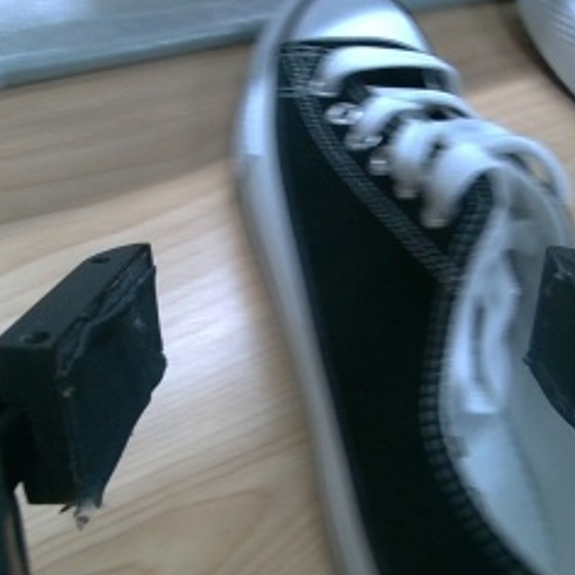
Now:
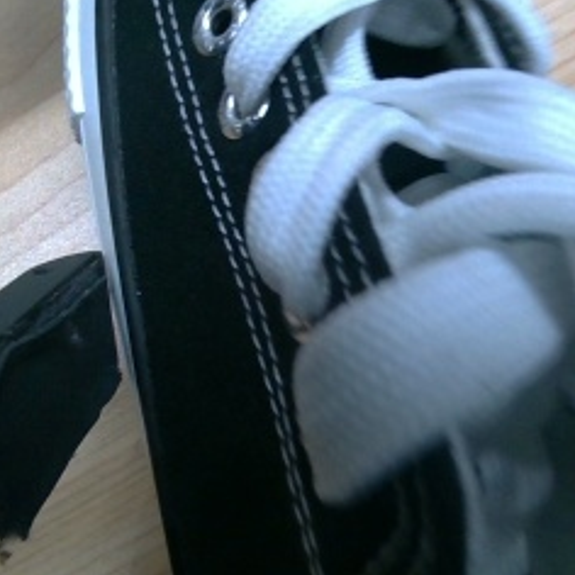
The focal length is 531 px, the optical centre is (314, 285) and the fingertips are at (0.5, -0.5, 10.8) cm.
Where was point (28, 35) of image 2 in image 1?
[198, 134]
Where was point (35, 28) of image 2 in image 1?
[203, 130]
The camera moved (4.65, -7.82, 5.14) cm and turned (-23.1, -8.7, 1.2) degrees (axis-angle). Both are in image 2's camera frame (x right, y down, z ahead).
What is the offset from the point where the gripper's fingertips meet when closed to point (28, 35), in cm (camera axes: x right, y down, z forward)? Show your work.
Match in image 1: (198, 134)
Lens distortion: small
Corrected for the turn = (198, 134) rotated by (23.1, 8.7, -1.2) degrees = (258, -134)
Shift in x = 258 - 28 = 230 px
Pixels from centre = 258 - 314 = -56 px
Depth = (focal length * move right - pixels from centre * move ahead) / shift = (531 * 4.65 - (-56) * 5.14) / 230 = (2469.15 - (-287.84)) / 230 = 2756.99 / 230 = 12.0 cm
Right of the camera = (x - centre x) * depth / focal length = (28 - 314) * 12.0 / 531 = -6.5 cm
Down from the camera = (y - centre y) * depth / focal length = (35 - 285) * 12.0 / 531 = -5.6 cm
Offset = (right, down, depth) - fingertips = (-6.5, -5.6, 12.0) - (0.5, -0.5, 10.8) = (-7.0, -5.1, 1.2) cm
Between the fingers? no
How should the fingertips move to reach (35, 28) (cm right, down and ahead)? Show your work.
Match in image 1: (203, 130)
Lens distortion: small
Corrected for the turn = (203, 130) rotated by (23.1, 8.7, -1.2) degrees = (264, -141)
Shift in x = 264 - 35 = 229 px
Pixels from centre = 264 - 314 = -50 px
Depth = (focal length * move right - pixels from centre * move ahead) / shift = (531 * 4.65 - (-50) * 5.14) / 229 = (2469.15 - (-257)) / 229 = 2726.15 / 229 = 11.9 cm
Right of the camera = (x - centre x) * depth / focal length = (35 - 314) * 11.9 / 531 = -6.3 cm
Down from the camera = (y - centre y) * depth / focal length = (28 - 285) * 11.9 / 531 = -5.8 cm
Offset = (right, down, depth) - fingertips = (-6.3, -5.8, 11.9) - (0.5, -0.5, 10.8) = (-6.8, -5.3, 1.1) cm
Between the fingers? no
